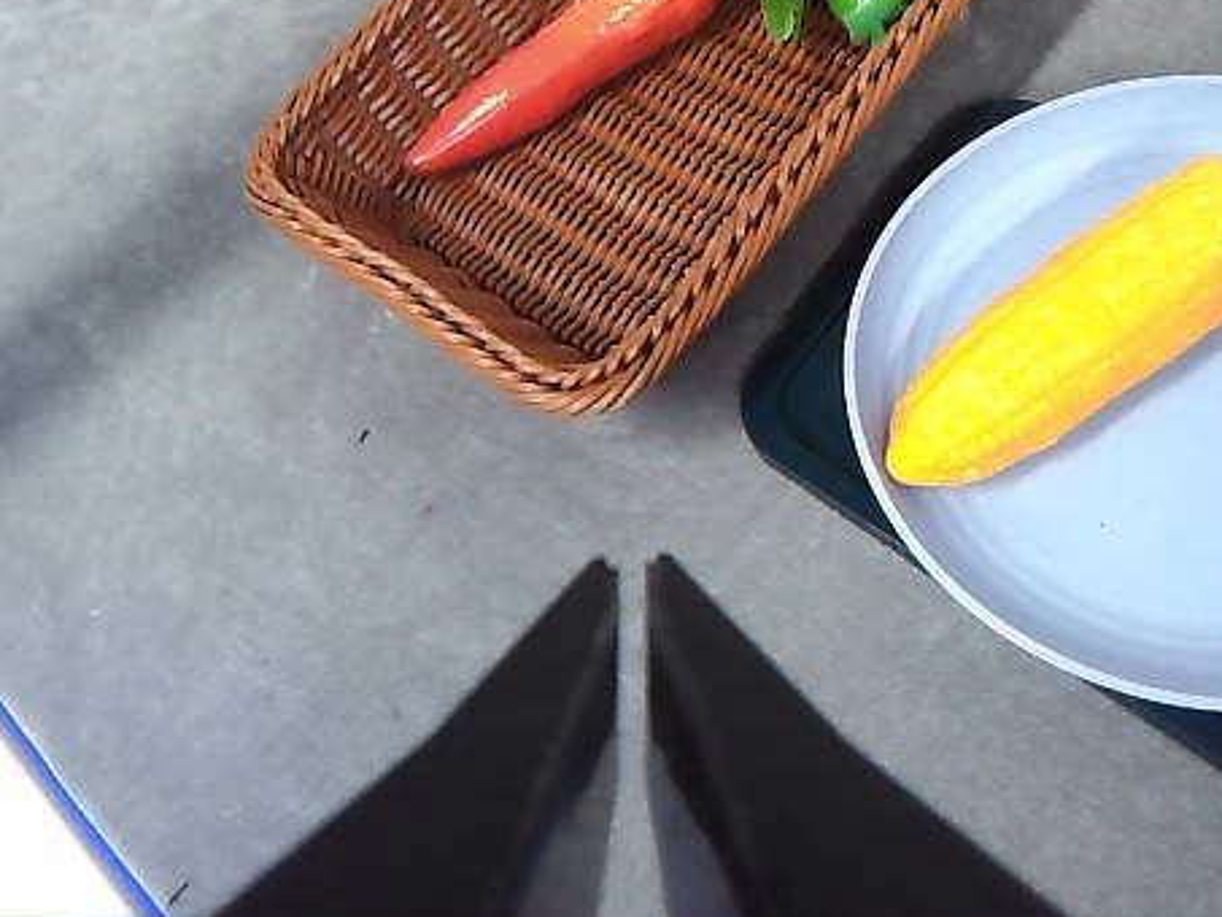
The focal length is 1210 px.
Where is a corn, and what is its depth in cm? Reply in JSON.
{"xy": [1177, 262], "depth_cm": 34.1}
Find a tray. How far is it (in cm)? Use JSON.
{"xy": [565, 265], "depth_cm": 45.4}
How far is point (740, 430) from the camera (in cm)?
41.0
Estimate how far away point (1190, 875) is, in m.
0.32
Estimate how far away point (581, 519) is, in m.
0.41
